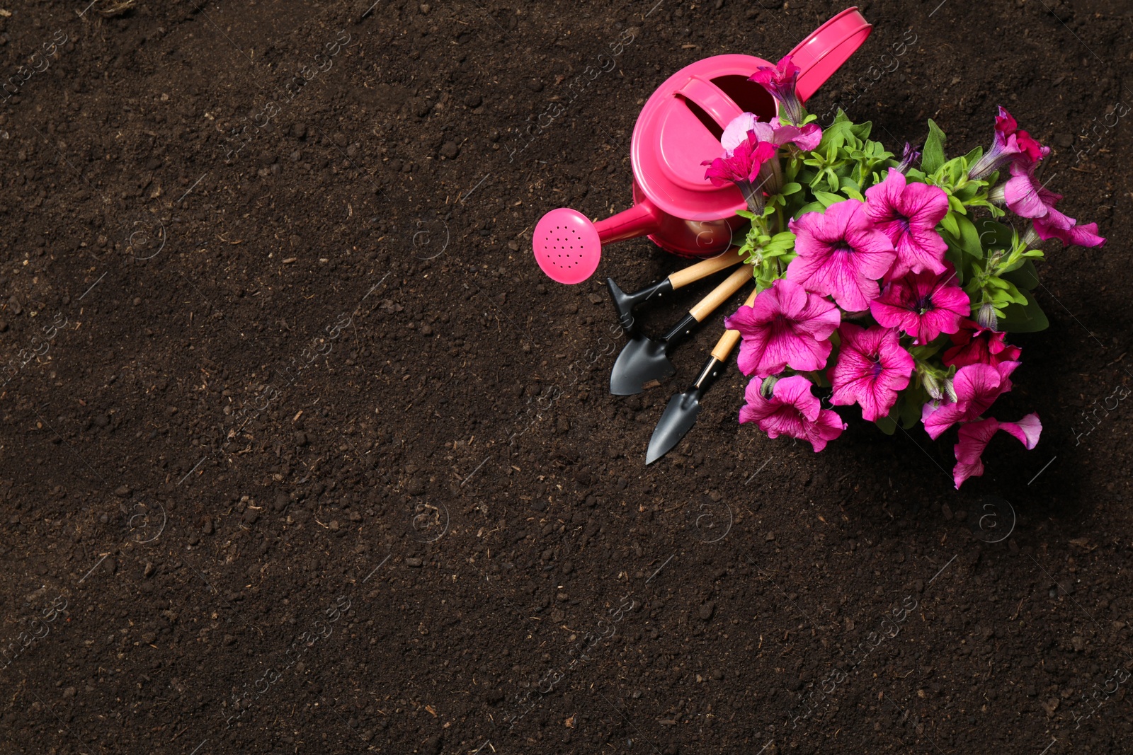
1. What does the watering can handle @ (711, 100) measure across?
(A) 1.0 centimetres
(B) 2.0 centimetres
(C) 4.1 centimetres
B
2. Seen from the camera, which is farther off, the wooden tool handle @ (705, 268) or the pink petunia flower @ (784, 330)?
(A) the pink petunia flower
(B) the wooden tool handle
B
3. Ignore everything else; how wide is the wooden tool handle @ (705, 268)? Give it in cm.
1.4 centimetres
